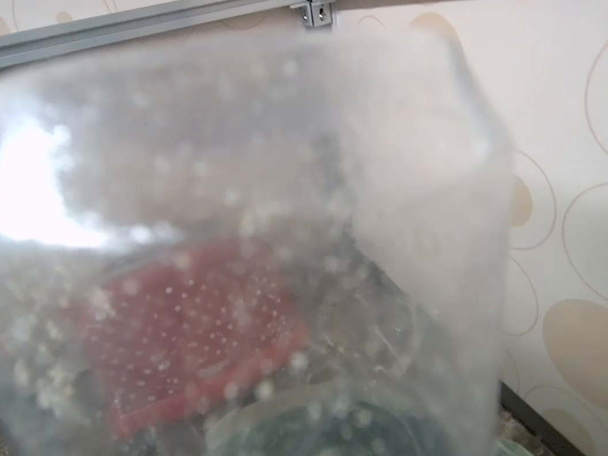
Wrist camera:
**Give an estimate of the distance between point (353, 7) and point (102, 51). Give it in mm. A rough figure will do. Answer in JSON.**
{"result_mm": 328}

**Please tell me the depth of point (254, 38) as seen from the camera. Give it in mm. A rough figure will do. Answer in JSON.**
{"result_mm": 559}

**depth of point (102, 51)
Give it in mm. A rough figure will do. Answer in JSON.**
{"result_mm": 490}

**does point (570, 311) sit closer to the lens than point (178, 15) does
Answer in JSON.**
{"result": true}

**From this vantage point, how far off is point (424, 9)? Give it in mm. A rough figure will do. Answer in JSON.**
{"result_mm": 410}

**What distance separates point (570, 311) from point (178, 15)? Give it in mm. A rough figure will do. Answer in JSON.**
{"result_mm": 542}

**What's the camera's distance to point (353, 7)? Give it in mm. A rough figure will do. Answer in JSON.**
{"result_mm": 517}

**Give me the depth of point (36, 6). Give it in mm. A rough figure will do. Answer in JSON.**
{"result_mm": 452}

